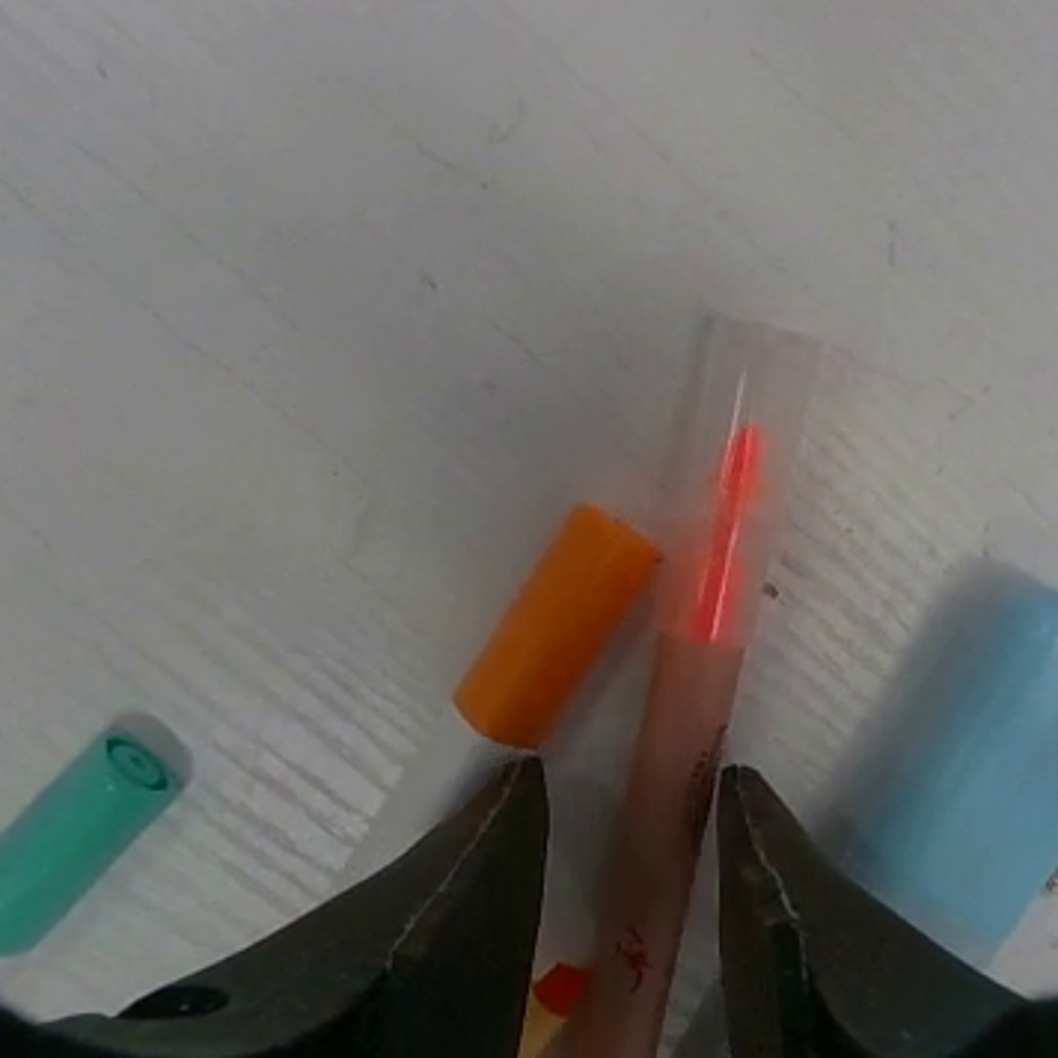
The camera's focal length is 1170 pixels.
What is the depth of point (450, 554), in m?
0.147
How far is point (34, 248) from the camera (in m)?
0.137
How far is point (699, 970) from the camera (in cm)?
15.8
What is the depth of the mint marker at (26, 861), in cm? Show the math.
Actual size ≈ 1.2 cm
Edges: (0, 835), (69, 904)
Size in the image = √((69 - 0)² + (904 - 835)²) = 98 px
Depth = focal length × actual size / size in the image = 1170 × 1.2 / 98 = 14.3 cm
